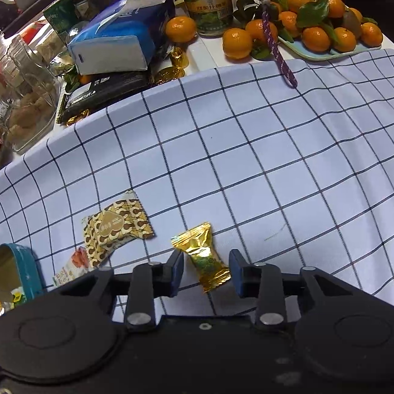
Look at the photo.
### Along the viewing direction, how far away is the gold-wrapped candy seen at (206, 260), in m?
approximately 0.161 meters

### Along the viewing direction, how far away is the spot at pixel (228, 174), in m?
approximately 0.196 meters

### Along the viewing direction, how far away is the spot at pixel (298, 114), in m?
approximately 0.201 meters

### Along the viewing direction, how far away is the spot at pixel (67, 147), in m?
approximately 0.213 meters

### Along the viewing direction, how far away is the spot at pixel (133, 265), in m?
approximately 0.188 meters

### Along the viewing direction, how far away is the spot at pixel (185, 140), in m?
approximately 0.217 meters

